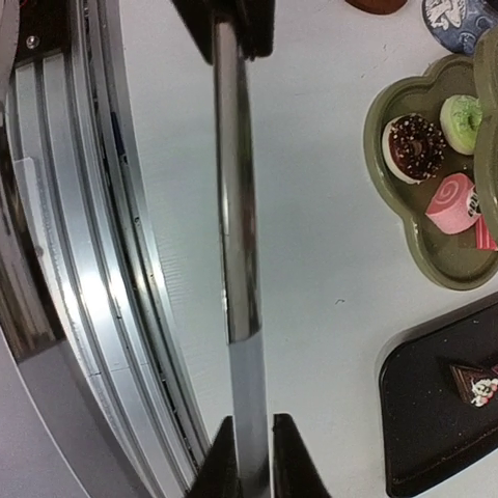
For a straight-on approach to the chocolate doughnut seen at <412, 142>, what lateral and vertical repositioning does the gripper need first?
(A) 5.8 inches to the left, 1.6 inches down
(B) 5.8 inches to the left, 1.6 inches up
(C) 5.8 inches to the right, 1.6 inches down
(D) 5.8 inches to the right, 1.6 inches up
(D)
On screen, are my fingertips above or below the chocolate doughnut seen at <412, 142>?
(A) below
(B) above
(A)
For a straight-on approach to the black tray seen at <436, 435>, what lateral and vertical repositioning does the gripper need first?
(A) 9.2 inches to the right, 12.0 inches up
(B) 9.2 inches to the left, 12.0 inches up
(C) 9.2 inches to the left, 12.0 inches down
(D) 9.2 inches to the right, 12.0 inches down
(D)
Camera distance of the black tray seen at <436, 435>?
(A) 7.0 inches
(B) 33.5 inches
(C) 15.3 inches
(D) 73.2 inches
(C)
